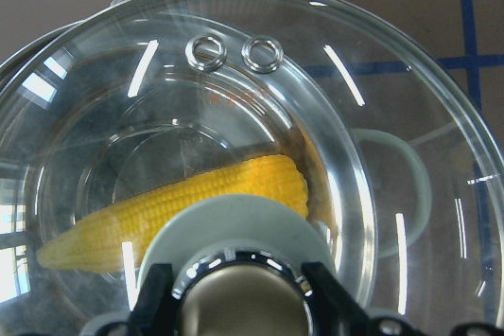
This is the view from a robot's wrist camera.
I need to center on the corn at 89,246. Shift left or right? left
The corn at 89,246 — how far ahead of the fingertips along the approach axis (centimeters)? 6.7
